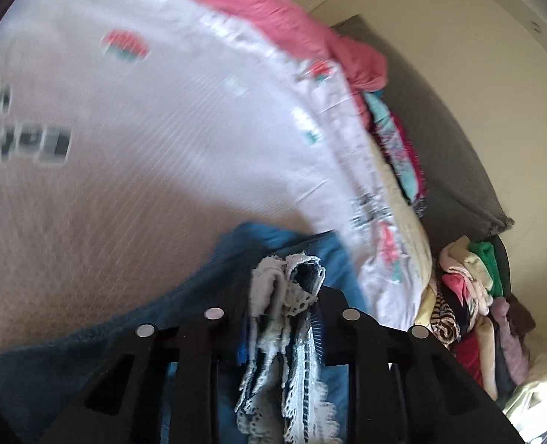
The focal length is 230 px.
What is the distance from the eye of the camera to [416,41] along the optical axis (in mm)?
1240

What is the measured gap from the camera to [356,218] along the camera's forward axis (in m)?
0.342

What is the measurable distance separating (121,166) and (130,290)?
73 mm

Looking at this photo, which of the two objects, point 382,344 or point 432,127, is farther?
point 432,127

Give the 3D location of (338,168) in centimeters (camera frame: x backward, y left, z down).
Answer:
(-38.2, -11.4, -9.4)

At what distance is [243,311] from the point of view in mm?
83

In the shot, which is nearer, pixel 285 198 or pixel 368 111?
pixel 285 198

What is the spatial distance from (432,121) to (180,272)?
1681 millimetres

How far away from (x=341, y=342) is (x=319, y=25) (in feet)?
3.974

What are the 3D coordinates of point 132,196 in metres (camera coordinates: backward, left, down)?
(-0.114, 0.082, -0.014)

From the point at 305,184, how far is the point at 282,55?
1.328ft

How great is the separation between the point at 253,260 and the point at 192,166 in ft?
0.267

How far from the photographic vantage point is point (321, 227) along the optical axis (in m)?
0.256

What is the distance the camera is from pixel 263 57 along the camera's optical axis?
0.370 m

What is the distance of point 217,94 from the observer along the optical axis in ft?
0.713

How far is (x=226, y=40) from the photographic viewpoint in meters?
0.305

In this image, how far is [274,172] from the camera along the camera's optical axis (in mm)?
236

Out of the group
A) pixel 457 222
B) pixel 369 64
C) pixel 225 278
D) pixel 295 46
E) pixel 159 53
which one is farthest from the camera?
pixel 457 222

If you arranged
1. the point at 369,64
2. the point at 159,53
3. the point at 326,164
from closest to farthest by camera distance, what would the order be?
the point at 159,53 → the point at 326,164 → the point at 369,64

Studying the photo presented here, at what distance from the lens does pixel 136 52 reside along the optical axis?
0.481 feet

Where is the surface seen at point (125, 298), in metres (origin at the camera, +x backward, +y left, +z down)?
(-0.090, 0.072, 0.037)

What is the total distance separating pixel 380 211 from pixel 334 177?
7.60 inches

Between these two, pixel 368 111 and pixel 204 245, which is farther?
pixel 368 111
